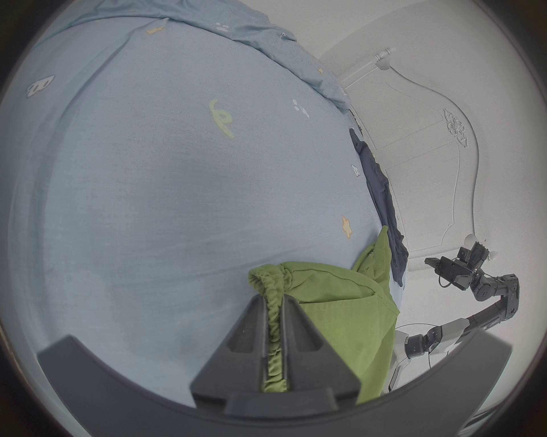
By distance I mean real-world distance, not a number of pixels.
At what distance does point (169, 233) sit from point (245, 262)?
53mm

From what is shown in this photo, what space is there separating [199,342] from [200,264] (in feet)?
0.162

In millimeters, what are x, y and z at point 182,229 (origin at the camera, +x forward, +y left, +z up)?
(81, 55, -6)

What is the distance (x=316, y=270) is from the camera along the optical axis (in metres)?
0.120

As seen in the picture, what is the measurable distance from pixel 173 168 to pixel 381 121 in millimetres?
1099

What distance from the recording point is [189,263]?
0.078 m

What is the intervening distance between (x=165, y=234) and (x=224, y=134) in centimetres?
9.8

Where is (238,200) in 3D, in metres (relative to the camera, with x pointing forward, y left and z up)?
(0.111, 0.027, 0.014)

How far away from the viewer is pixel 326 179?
22.1 centimetres

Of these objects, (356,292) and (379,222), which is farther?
(379,222)

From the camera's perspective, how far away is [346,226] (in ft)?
0.746

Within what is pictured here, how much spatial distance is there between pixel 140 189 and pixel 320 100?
55.1 centimetres

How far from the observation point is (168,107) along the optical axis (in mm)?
88

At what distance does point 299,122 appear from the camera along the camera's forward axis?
8.87 inches

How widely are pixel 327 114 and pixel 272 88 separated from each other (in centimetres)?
25.4

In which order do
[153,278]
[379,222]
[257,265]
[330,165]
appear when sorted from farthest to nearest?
[379,222] > [330,165] > [257,265] > [153,278]

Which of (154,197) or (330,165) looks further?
(330,165)

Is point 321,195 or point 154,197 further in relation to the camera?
point 321,195

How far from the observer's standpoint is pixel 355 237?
24.0cm

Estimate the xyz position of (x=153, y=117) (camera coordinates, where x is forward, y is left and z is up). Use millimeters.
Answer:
(79, 92, 78)

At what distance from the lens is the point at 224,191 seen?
0.346 feet

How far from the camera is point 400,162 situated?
64.3cm

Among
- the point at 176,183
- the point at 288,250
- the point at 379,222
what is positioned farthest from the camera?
the point at 379,222
